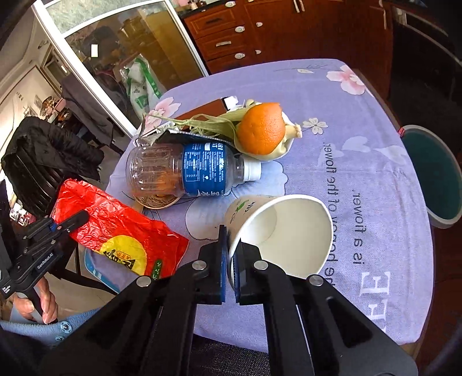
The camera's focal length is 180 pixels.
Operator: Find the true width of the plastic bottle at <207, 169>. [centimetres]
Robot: Approximately 5.9 cm.
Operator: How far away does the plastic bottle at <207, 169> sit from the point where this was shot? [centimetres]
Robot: Approximately 18.5 cm.
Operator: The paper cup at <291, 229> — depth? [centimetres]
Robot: Somewhere near 15.0 cm.
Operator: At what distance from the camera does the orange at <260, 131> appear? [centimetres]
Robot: Somewhere near 16.5 cm.
